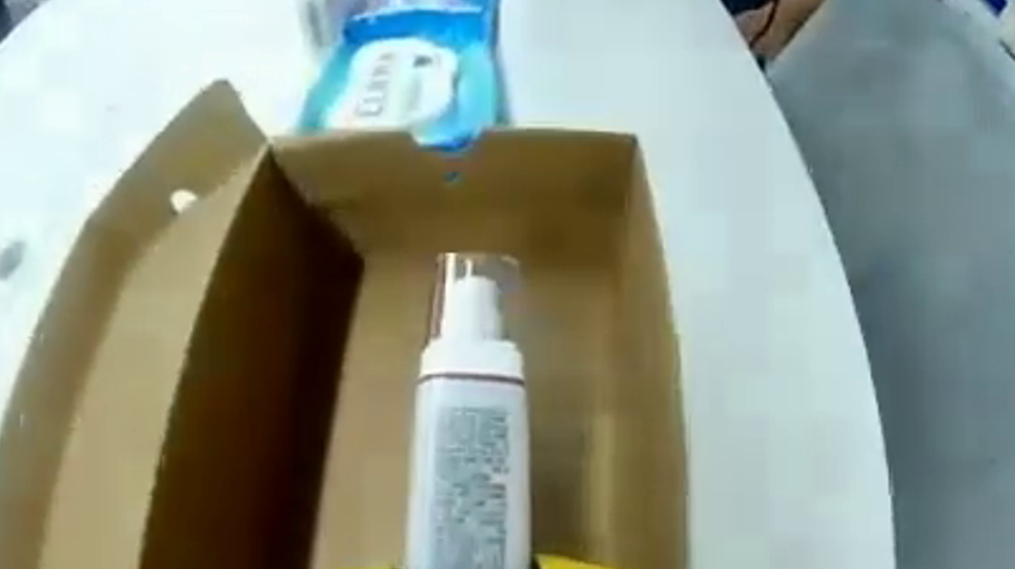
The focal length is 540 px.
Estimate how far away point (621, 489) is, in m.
0.20
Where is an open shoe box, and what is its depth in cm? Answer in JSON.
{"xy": [224, 360], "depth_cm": 17.9}
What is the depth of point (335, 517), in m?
0.22
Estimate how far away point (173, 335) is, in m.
0.17
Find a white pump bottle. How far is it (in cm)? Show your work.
Location: (467, 499)
Edges: (410, 489), (529, 491)
Apparent size = √((529 - 410)² + (491 - 489)²) = 119 px
Actual size ≈ 2.7 cm
Depth = focal length × actual size / apparent size = 540 × 2.7 / 119 = 12.3 cm
